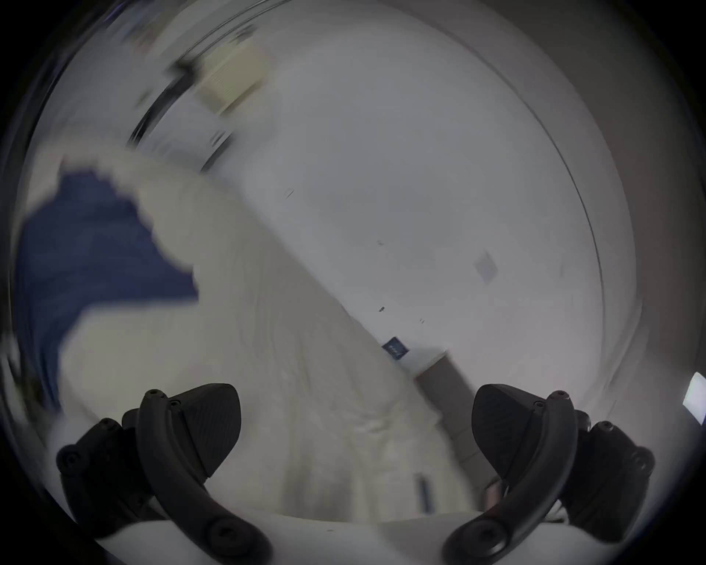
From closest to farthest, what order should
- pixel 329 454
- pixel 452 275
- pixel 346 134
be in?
pixel 329 454, pixel 346 134, pixel 452 275

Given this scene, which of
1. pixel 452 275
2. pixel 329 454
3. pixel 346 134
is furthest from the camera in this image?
pixel 452 275

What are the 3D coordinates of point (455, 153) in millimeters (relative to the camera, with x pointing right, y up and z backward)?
(732, 934, -1201)

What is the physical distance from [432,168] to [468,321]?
3.773ft

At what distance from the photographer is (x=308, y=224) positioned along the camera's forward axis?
4.137 feet

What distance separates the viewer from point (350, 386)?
0.661m

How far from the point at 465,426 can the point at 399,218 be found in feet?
4.151

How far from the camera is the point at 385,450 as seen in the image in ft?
1.721

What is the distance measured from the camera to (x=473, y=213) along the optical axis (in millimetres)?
1292

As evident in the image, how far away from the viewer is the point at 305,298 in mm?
885

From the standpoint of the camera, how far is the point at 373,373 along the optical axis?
35.88 inches

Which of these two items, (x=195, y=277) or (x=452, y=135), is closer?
(x=195, y=277)

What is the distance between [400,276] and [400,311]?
24.5 centimetres

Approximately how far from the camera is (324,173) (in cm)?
120.4

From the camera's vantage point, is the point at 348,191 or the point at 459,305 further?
the point at 459,305

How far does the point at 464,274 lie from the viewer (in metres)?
1.375

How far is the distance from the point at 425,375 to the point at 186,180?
173.7 centimetres

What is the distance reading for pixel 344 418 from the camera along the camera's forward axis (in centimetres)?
50.3

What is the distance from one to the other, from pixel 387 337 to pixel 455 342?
563mm

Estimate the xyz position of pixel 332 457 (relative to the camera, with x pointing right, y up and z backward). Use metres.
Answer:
(-0.047, -0.382, -0.355)

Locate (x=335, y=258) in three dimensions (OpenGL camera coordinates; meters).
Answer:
(-0.111, 0.159, -1.311)

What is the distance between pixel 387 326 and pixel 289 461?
1203 millimetres
